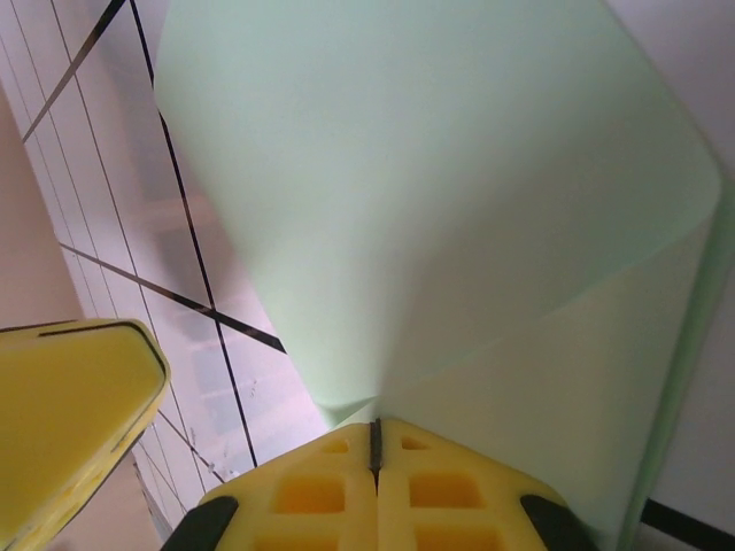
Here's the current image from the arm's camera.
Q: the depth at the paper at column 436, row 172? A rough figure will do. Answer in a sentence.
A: It's roughly 6cm from the lens.
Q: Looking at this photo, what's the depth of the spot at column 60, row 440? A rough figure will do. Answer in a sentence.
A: Its depth is about 8cm.
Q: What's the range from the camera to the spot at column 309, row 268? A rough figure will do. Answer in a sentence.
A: I'd say 10cm.
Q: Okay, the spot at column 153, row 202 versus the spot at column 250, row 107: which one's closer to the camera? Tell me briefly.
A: the spot at column 250, row 107
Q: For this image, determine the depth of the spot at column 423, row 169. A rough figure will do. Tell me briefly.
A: 7cm or so.
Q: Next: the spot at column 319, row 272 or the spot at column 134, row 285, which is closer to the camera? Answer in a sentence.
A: The spot at column 319, row 272 sits closer.
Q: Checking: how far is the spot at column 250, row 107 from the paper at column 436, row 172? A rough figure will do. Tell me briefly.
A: Straight line: 5cm.
